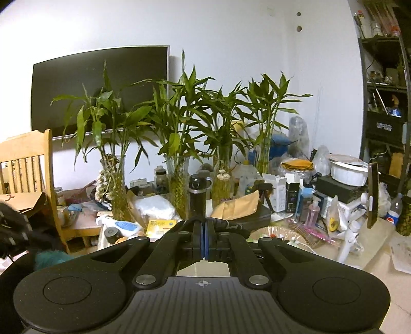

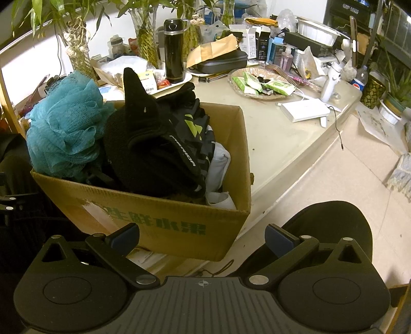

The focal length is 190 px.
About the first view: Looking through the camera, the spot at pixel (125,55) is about 935 millimetres away.
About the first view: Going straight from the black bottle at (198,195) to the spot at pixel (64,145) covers 1011 millimetres.
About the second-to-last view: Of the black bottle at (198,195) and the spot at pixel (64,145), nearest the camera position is the black bottle at (198,195).
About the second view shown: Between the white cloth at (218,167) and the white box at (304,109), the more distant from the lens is the white box.
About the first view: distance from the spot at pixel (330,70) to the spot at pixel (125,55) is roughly 1477 millimetres
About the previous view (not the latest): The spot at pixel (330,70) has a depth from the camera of 1077 millimetres.
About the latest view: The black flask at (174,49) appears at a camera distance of 519 millimetres.
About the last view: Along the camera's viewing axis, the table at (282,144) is 457 millimetres out.
